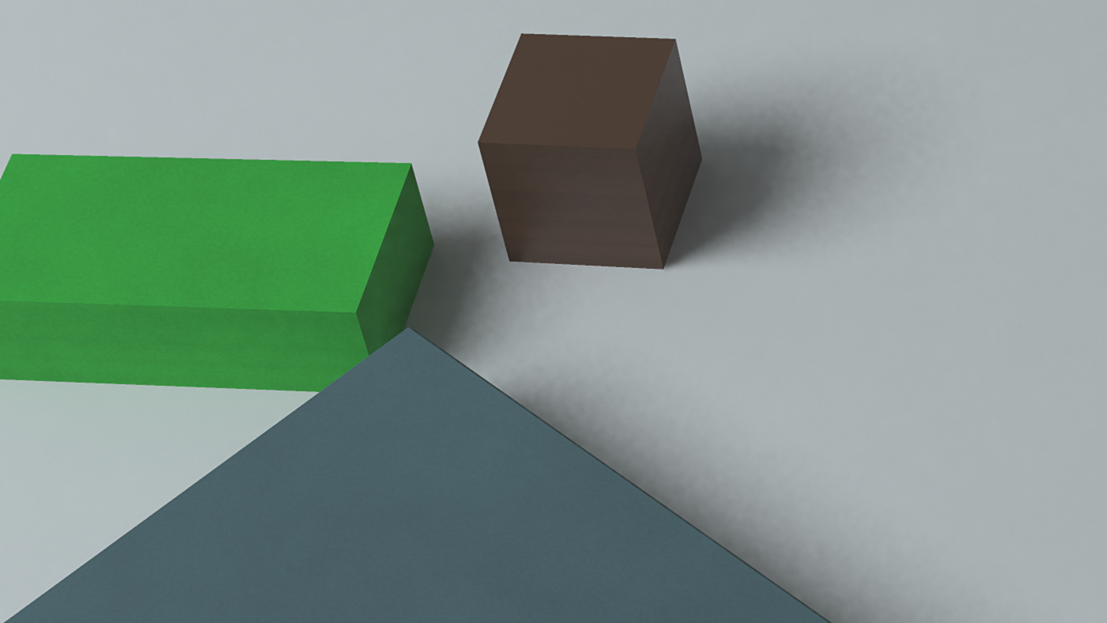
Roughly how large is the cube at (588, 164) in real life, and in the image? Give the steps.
Physical span ≈ 4.6 cm
Endpoints: (585, 265), (593, 35)
Span in the image = sqrt((593 - 585)^2 + (265 - 35)^2) = 230 px
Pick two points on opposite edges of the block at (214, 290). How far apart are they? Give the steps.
Physical span ≈ 4.9 cm
Endpoints: (212, 387), (218, 159)
Span in the image = sqrt((218 - 212)^2 + (387 - 159)^2) = 228 px
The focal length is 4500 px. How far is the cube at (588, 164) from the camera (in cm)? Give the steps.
Distance = focal length * physical span / span in the image = 4500 * 4.6 / 230 = 90.0 cm
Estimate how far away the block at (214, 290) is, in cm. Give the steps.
Distance = focal length * physical span / span in the image = 4500 * 4.9 / 228 = 96.7 cm
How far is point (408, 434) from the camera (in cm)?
84.7
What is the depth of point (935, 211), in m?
0.899
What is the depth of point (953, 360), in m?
0.868
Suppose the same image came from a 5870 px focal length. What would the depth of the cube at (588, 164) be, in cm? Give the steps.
Distance = focal length * physical span / span in the image = 5870 * 4.6 / 230 = 117.4 cm
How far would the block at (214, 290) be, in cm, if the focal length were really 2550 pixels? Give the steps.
Distance = focal length * physical span / span in the image = 2550 * 4.9 / 228 = 54.8 cm
